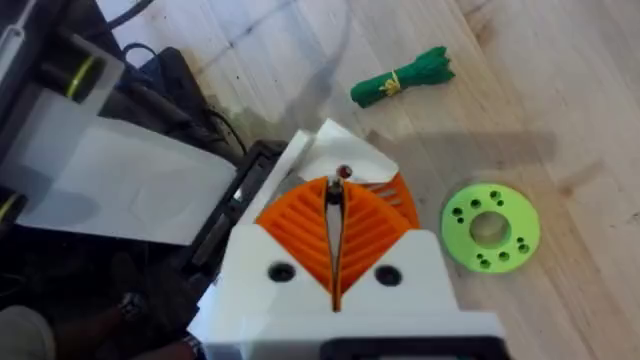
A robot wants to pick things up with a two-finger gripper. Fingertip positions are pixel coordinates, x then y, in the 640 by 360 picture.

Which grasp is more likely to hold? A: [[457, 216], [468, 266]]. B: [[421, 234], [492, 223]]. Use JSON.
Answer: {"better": "B", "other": "finger_hits_object"}

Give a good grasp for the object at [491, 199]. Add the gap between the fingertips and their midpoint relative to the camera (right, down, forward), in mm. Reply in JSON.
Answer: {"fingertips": [[441, 255], [485, 227]], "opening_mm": 54, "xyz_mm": [145, 70, 383]}

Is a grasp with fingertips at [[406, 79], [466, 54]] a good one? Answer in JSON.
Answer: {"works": false, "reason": "finger_hits_object"}

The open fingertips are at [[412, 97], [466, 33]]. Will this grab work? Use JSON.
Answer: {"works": false, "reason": "slips"}

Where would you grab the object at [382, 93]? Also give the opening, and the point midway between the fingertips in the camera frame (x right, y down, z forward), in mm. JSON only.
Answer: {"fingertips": [[395, 60], [406, 101]], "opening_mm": 44, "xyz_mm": [79, -97, 378]}

